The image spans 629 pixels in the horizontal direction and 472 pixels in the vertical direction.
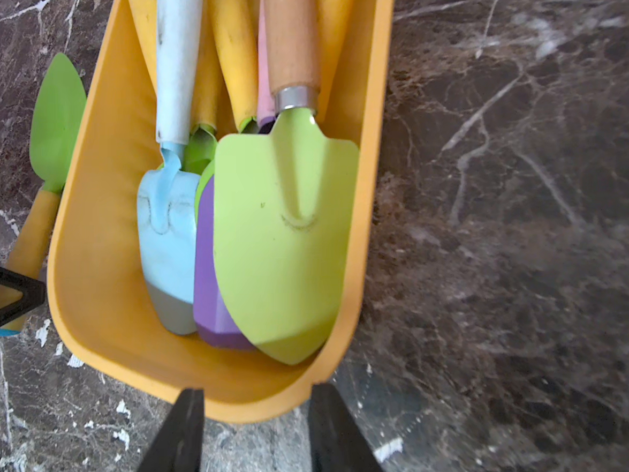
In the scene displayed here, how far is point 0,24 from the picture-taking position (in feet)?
1.20

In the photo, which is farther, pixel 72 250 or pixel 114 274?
pixel 114 274

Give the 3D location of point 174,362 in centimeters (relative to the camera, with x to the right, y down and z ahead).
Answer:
(-6.5, 5.4, 16.2)

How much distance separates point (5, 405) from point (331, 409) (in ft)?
1.01

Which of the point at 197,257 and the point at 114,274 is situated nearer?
the point at 197,257

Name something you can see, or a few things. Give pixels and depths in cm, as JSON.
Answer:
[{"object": "storage box", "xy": [96, 271], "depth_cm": 18.9}]

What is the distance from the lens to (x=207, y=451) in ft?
0.65

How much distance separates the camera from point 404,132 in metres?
0.20

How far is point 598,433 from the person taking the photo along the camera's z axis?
158 mm

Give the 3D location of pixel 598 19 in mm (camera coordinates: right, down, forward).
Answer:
(124, -91, 179)

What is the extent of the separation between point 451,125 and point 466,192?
3.3 cm

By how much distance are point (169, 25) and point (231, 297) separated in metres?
0.13

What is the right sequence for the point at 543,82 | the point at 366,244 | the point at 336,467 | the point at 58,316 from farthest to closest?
the point at 543,82, the point at 58,316, the point at 366,244, the point at 336,467

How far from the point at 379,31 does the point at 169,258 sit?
143 millimetres

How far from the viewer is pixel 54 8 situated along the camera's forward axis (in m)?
0.33

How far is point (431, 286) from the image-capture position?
0.593ft

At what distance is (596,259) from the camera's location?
16.6cm

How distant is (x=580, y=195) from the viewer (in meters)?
0.17
